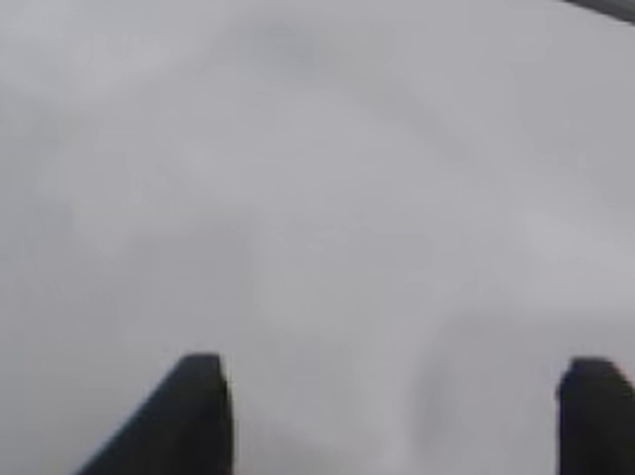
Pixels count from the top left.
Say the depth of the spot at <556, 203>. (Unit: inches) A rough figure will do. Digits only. 13
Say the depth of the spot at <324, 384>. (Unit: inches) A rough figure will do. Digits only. 13
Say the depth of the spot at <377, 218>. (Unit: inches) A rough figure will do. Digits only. 13
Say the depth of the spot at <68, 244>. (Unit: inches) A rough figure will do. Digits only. 14
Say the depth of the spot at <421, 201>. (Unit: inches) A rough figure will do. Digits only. 13
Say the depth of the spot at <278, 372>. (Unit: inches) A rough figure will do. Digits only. 13
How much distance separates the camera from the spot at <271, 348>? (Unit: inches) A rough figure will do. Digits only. 13
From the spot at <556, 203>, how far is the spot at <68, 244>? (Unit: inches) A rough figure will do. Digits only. 5
